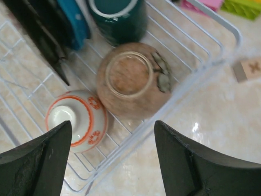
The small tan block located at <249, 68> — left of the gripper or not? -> no
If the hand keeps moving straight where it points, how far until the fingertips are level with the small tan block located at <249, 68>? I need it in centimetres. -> It's 13.0 centimetres.
